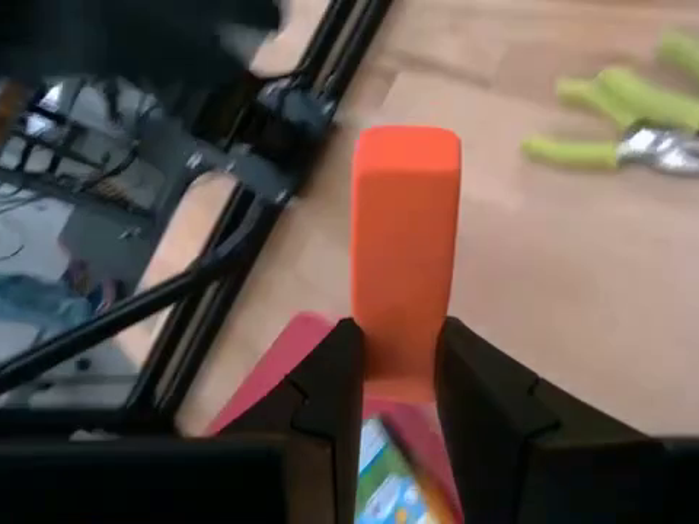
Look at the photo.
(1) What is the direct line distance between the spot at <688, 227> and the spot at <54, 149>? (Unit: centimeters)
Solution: 284.5 cm
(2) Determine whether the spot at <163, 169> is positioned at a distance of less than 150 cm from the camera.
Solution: no
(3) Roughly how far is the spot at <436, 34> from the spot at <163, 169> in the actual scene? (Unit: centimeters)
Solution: 175.7 cm
